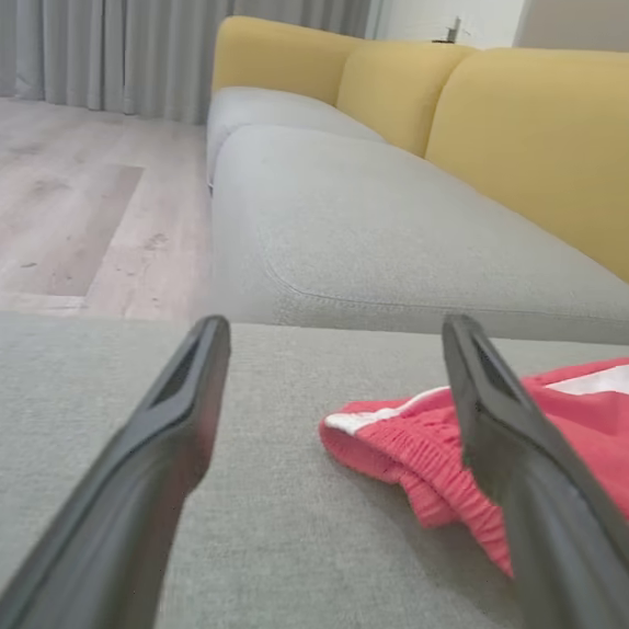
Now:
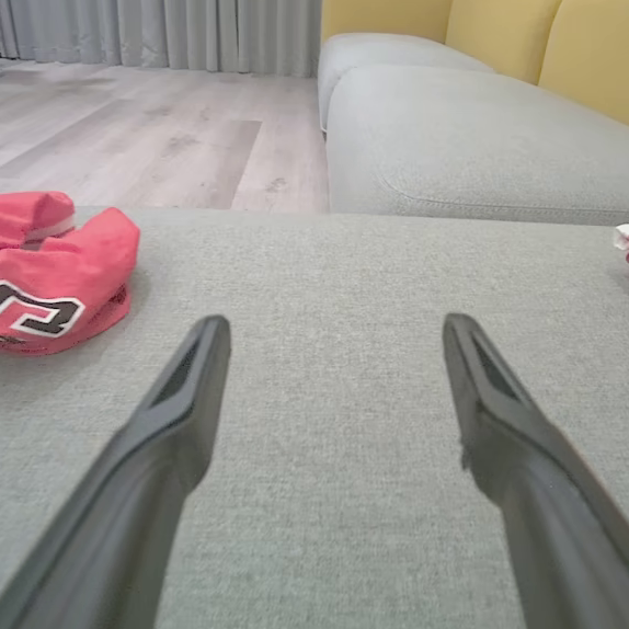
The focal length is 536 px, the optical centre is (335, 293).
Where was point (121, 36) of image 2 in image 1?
out of view
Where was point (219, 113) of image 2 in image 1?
[97, 156]
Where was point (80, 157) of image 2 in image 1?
out of view
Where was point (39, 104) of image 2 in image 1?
out of view
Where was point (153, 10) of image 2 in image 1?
[31, 40]
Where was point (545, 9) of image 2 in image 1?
[432, 86]
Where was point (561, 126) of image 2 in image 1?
[452, 210]
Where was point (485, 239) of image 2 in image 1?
[385, 375]
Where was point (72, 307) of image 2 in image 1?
out of view
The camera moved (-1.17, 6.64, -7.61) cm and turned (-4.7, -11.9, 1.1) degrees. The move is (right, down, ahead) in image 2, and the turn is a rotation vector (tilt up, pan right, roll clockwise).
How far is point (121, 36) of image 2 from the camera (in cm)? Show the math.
Same point in image 1: out of view, so can't triangulate
Depth by eye ≈ 342.8 cm
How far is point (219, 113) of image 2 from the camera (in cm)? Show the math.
Same point in image 1: (97, 156)
Lens distortion: small
Corrected for the turn = (97, 156) rotated by (4.7, 11.9, -1.1) degrees = (214, 122)
Shift in y = 122 − 113 = 9 px, too small to triangulate
Depth by eye ≈ 246.5 cm
